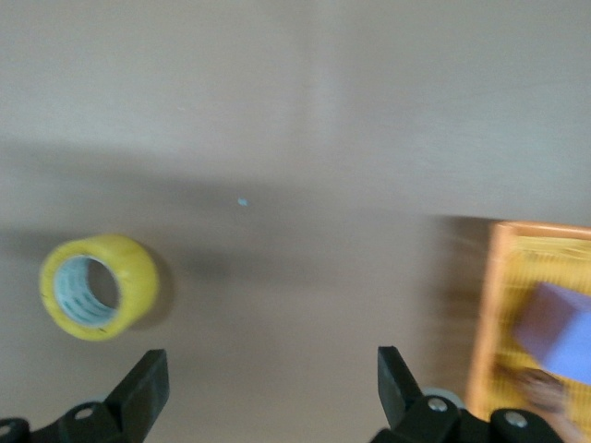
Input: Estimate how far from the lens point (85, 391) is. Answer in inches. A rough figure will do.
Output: Estimated at 18 in.
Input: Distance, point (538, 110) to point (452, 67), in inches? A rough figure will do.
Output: Approximately 4 in.
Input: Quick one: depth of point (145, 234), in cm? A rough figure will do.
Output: Point (145, 234) sits about 41 cm away.
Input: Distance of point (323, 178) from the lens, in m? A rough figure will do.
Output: Around 0.38 m.
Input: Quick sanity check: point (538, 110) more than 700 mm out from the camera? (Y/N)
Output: N
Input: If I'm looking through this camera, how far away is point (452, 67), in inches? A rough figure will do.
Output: It's roughly 14 in from the lens.
